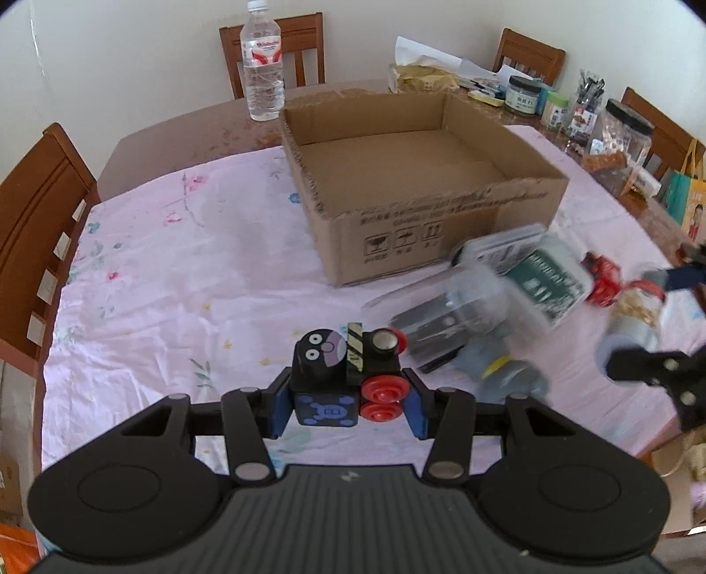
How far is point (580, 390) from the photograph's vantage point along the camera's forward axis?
0.213m

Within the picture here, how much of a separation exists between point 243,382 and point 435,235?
189 millimetres

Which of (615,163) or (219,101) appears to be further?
(219,101)

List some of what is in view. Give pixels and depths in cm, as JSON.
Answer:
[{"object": "black toy train", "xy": [344, 375], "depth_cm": 12.4}, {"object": "cardboard box", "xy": [423, 176], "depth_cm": 35.9}, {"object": "pink floral tablecloth", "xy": [176, 264], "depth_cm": 29.1}]

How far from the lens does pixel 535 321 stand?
0.701 feet

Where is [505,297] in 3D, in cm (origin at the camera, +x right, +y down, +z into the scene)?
(10.4, 0.1, 20.2)

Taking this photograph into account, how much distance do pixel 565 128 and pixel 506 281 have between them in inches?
21.84

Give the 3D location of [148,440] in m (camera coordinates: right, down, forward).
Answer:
(-0.048, 0.034, 0.063)

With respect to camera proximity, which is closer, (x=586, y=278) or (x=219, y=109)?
(x=586, y=278)

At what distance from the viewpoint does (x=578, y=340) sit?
242 mm

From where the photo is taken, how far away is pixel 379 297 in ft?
0.833

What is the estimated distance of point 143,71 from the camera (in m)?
0.840

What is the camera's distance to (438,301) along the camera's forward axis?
25.0 centimetres

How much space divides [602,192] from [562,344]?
0.337 meters

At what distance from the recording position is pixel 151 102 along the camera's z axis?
95.0cm

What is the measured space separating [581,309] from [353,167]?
297mm

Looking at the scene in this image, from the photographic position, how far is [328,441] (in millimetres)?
202

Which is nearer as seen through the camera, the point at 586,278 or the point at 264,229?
the point at 586,278
